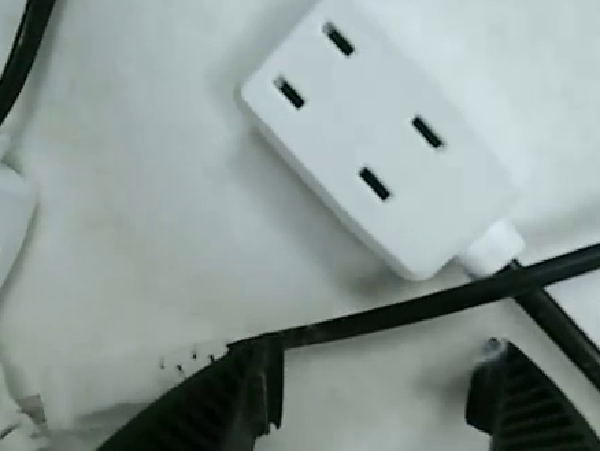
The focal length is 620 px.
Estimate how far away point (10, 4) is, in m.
0.139
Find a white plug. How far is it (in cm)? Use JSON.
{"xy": [355, 115], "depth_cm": 11.0}
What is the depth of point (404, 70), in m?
0.110
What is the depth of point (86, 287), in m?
0.143
